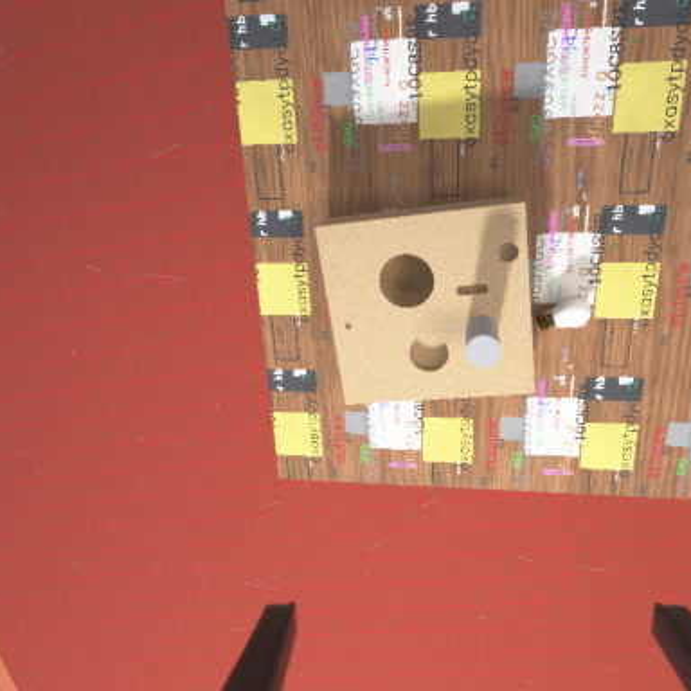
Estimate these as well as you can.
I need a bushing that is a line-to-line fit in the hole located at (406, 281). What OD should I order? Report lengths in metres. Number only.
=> 0.047
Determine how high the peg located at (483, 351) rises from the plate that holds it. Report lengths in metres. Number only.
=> 0.053
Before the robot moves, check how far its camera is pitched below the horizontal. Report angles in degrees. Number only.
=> 66
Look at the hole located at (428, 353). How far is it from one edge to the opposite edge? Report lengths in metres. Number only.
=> 0.035
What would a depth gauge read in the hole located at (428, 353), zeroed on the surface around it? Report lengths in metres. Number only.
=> 0.012
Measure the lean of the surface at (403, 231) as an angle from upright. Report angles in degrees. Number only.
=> 90
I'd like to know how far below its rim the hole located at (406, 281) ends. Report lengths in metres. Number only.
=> 0.048
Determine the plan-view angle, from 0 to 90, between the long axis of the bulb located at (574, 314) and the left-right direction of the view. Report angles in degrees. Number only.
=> 27
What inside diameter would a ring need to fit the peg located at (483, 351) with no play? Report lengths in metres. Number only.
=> 0.027
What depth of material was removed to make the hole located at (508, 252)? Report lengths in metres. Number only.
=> 0.011
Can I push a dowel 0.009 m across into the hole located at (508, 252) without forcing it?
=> yes
